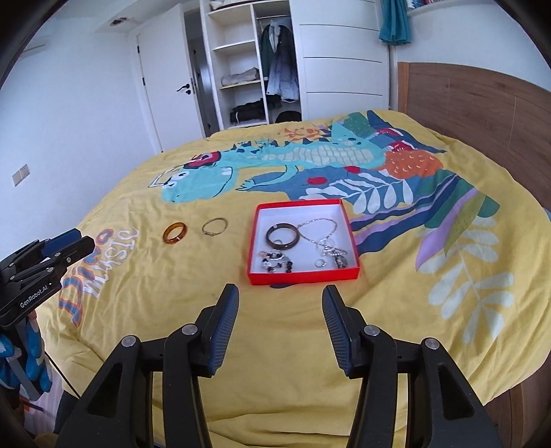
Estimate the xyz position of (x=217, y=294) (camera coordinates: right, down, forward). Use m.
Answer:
(-0.118, 0.112, 0.377)

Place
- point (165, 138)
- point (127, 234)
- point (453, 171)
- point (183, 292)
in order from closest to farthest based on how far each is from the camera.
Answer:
point (183, 292) < point (453, 171) < point (127, 234) < point (165, 138)

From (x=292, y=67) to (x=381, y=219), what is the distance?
149.3 cm

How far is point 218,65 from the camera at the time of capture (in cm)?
131.0

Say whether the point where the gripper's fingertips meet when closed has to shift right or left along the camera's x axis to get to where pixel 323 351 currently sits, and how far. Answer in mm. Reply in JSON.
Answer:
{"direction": "right", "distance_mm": 61}

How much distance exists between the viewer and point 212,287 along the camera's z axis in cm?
39.1

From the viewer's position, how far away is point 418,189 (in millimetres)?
499

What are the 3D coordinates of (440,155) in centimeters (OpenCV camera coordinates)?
(51.1, -25.2, 49.9)

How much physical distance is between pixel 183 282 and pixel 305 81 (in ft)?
5.205

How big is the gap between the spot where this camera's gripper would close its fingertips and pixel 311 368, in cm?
20.1

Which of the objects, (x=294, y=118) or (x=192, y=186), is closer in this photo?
(x=192, y=186)

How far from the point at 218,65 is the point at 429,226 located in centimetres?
188.4

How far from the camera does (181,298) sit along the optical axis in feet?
1.236

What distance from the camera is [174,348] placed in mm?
59

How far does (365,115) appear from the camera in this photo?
96.7 centimetres

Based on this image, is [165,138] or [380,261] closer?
[380,261]

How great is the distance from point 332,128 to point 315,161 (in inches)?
18.01

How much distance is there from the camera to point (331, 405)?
0.216 m

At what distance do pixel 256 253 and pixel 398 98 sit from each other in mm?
1525

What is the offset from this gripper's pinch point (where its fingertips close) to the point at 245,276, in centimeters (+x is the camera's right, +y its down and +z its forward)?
(-6.9, 4.3, 27.6)

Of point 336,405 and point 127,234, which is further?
point 127,234

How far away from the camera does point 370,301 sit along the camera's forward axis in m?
0.316

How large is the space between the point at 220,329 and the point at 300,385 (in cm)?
24.3

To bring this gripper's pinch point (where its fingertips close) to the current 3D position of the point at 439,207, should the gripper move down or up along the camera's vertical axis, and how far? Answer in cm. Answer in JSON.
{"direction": "up", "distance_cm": 10.7}

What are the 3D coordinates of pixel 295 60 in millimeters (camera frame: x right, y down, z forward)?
(118, -1333, 1219)

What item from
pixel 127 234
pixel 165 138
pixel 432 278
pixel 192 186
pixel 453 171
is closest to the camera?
pixel 432 278

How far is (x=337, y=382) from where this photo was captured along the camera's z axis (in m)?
0.234
